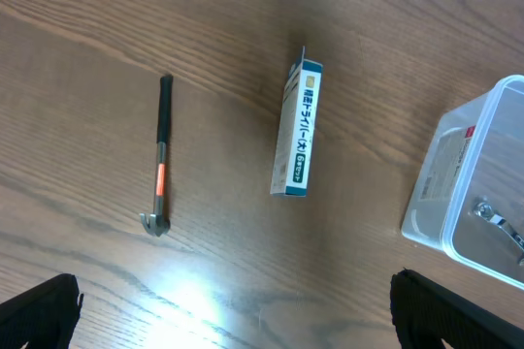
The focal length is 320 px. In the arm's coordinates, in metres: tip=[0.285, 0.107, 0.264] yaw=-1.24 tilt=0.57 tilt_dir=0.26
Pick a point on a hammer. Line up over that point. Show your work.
Hammer: pixel (154, 223)
Where the gripper would land: (225, 228)
Offset right in the picture ≈ -0.072 m
Offset up in the picture ≈ 0.008 m
Picture right, in the arm's axes = (cos(yaw), sin(yaw)) = (cos(-1.24), sin(-1.24)) = (0.325, -0.946)
Picture up, in the arm's axes = (-sin(yaw), cos(yaw)) = (0.946, 0.325)
Move = offset right × picture right + offset up × picture up = -0.072 × (0.325, -0.946) + 0.008 × (0.946, 0.325) = (-0.016, 0.071) m
Target = tip + move = (0.285, 0.107) + (-0.016, 0.071) = (0.269, 0.178) m
Distance to move = √((-0.016)² + 0.071²) = 0.073 m
Lined up before the move (within 0.02 m)? 0.073 ≥ 0.02, so no
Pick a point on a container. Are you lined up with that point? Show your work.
Container: pixel (482, 179)
Where the gripper would land: (225, 228)
Offset right in the picture ≈ 0.317 m
Offset up in the picture ≈ 0.060 m
Picture right, in the arm's axes = (cos(yaw), sin(yaw)) = (cos(-1.24), sin(-1.24)) = (0.325, -0.946)
Picture up, in the arm's axes = (-sin(yaw), cos(yaw)) = (0.946, 0.325)
Move = offset right × picture right + offset up × picture up = 0.317 × (0.325, -0.946) + 0.060 × (0.946, 0.325) = (0.160, -0.280) m
Target = tip + move = (0.285, 0.107) + (0.160, -0.280) = (0.445, -0.173) m
Distance to move = √(0.160² + (-0.280)²) = 0.322 m
Lined up (within 0.02 m)? 0.322 ≥ 0.02, so no
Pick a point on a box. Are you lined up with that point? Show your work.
Box: pixel (302, 91)
Where the gripper would land: (225, 228)
Offset right in the picture ≈ 0.074 m
Offset up in the picture ≈ 0.138 m
Picture right, in the arm's axes = (cos(yaw), sin(yaw)) = (cos(-1.24), sin(-1.24)) = (0.325, -0.946)
Picture up, in the arm's axes = (-sin(yaw), cos(yaw)) = (0.946, 0.325)
Move = offset right × picture right + offset up × picture up = 0.074 × (0.325, -0.946) + 0.138 × (0.946, 0.325) = (0.155, -0.025) m
Target = tip + move = (0.285, 0.107) + (0.155, -0.025) = (0.440, 0.082) m
Distance to move = √(0.155² + (-0.025)²) = 0.157 m
Lined up (within 0.02 m)? 0.157 ≥ 0.02, so no
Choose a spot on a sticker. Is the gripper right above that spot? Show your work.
Sticker: pixel (454, 142)
Where the gripper would land: (225, 228)
Offset right in the picture ≈ 0.248 m
Offset up in the picture ≈ 0.097 m
Picture right, in the arm's axes = (cos(yaw), sin(yaw)) = (cos(-1.24), sin(-1.24)) = (0.325, -0.946)
Picture up, in the arm's axes = (-sin(yaw), cos(yaw)) = (0.946, 0.325)
Move = offset right × picture right + offset up × picture up = 0.248 × (0.325, -0.946) + 0.097 × (0.946, 0.325) = (0.172, -0.203) m
Target = tip + move = (0.285, 0.107) + (0.172, -0.203) = (0.457, -0.096) m
Distance to move = √(0.172² + (-0.203)²) = 0.266 m
Lined up (within 0.02 m)? 0.266 ≥ 0.02, so no
